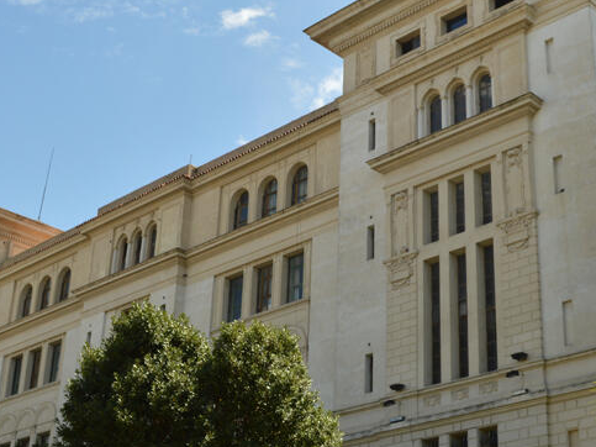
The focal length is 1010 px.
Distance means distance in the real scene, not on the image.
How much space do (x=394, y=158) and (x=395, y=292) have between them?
4.96 m

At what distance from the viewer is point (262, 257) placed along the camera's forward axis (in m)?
41.8

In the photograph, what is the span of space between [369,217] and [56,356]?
70.6 feet

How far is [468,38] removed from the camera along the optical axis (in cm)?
3578

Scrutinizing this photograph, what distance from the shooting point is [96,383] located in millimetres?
22806

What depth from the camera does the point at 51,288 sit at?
53228 millimetres

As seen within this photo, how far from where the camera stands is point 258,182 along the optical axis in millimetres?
43871

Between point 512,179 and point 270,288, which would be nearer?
point 512,179

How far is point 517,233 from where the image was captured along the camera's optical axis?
3144 cm

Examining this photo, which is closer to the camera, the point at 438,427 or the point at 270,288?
the point at 438,427

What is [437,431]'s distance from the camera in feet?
102

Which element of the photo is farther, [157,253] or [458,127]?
[157,253]

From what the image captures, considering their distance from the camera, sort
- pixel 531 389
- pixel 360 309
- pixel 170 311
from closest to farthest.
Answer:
pixel 531 389, pixel 360 309, pixel 170 311

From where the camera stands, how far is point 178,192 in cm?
4681

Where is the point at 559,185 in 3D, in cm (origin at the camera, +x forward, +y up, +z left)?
(3124, 118, -819)

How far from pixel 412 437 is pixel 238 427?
1121cm

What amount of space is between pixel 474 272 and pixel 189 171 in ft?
62.4

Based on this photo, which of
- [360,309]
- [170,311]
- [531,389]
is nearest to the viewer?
[531,389]

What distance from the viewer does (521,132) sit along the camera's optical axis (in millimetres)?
32811

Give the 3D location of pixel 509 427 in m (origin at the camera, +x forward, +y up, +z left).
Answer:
(29.28, -6.01, -6.20)

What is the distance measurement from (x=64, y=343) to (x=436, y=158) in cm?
2318

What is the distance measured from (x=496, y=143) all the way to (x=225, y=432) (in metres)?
16.2

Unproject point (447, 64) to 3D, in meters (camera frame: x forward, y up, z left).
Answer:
(36.35, 5.74, -5.41)
